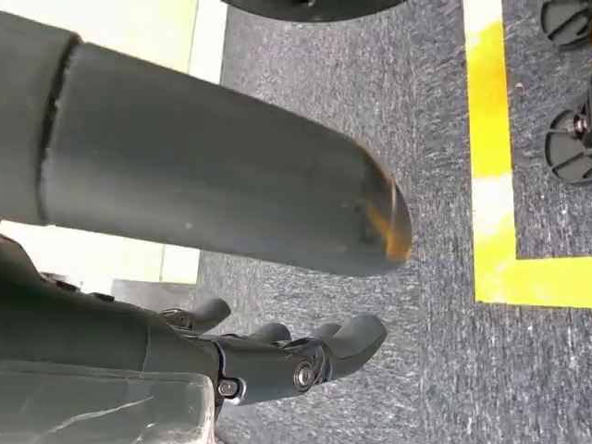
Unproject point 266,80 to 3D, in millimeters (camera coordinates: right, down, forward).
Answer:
(-92, -441, 1240)

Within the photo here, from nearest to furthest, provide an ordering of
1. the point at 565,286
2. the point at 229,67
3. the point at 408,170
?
the point at 565,286 < the point at 408,170 < the point at 229,67

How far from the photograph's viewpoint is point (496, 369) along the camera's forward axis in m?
0.582

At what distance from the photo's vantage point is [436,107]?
73.0 centimetres

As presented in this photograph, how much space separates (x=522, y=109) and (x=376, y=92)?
1.028ft

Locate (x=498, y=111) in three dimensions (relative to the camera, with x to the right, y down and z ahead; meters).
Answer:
(0.311, -0.171, 0.636)

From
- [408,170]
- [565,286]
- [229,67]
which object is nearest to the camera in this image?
[565,286]

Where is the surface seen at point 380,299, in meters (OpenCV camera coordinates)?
(0.159, 0.147, 0.769)

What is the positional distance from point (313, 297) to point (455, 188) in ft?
1.340

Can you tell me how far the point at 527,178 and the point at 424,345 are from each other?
30.6 cm

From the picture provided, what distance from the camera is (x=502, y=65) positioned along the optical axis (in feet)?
2.113

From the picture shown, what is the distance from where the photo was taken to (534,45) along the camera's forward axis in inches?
23.94

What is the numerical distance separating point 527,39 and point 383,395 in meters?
0.626

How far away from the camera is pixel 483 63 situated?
2.196 ft

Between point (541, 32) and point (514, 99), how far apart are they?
0.322 ft

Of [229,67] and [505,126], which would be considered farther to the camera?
[229,67]

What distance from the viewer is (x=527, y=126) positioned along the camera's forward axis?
0.598 metres

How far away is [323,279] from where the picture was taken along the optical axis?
2.980 ft

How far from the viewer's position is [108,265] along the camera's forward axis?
1.499m

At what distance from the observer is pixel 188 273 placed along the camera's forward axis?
1529 mm

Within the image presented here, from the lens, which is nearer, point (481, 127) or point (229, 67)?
point (481, 127)

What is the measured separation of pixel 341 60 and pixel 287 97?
220mm

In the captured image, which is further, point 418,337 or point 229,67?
point 229,67
